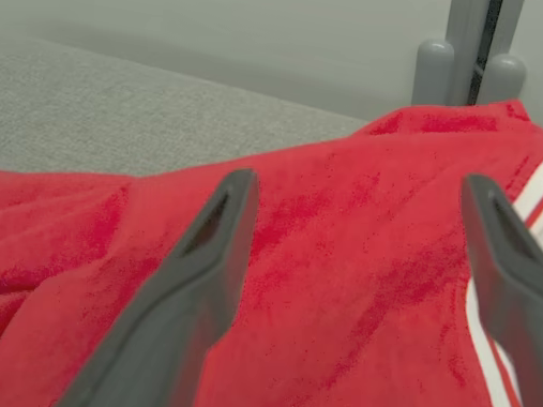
camera proximity pixel (x=236, y=55) vs pixel (x=389, y=230) = pixel (x=389, y=230)
pixel (x=493, y=85) distance from pixel (x=389, y=230) = 37 cm
pixel (x=57, y=223) camera distance = 20 cm
pixel (x=493, y=85) camera depth = 49 cm
pixel (x=413, y=266) camera depth = 19 cm
